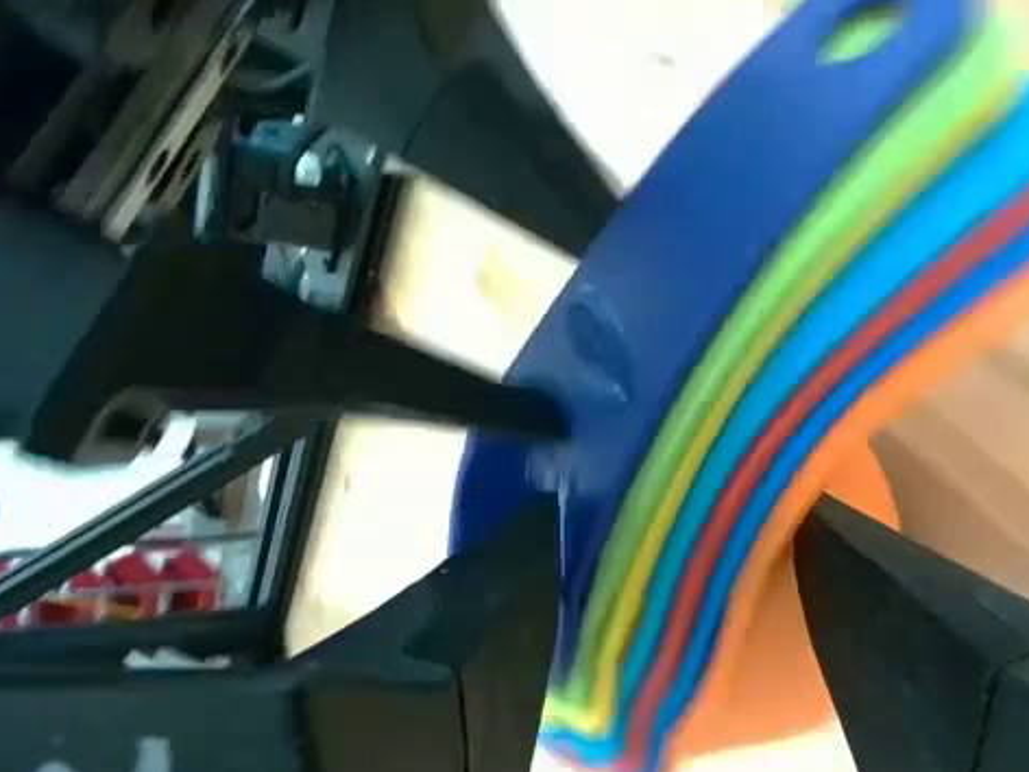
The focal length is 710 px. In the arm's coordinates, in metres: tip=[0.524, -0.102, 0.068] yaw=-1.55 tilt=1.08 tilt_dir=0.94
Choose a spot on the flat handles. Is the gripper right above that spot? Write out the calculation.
Flat handles: pixel (884, 151)
Spot straight below the gripper: (686, 521)
Gap right in the image ≈ 0.045 m
Gap up in the image ≈ 0.039 m
Image right, in the arm's axes = (cos(yaw), sin(yaw)) = (cos(-1.55), sin(-1.55)) = (0.021, -1.000)
Image up, in the arm's axes = (-sin(yaw), cos(yaw)) = (1.000, 0.021)
Move = gap right × image right + gap up × image up = 0.045 × (0.021, -1.000) + 0.039 × (1.000, 0.021) = (0.040, -0.044) m
New position = tip + move = (0.524, -0.102) + (0.040, -0.044) = (0.564, -0.146) m
Length of the move = √(0.040² + (-0.044)²) = 0.059 m
Lined up (within 0.02 m)? 0.059 ≥ 0.02, so no
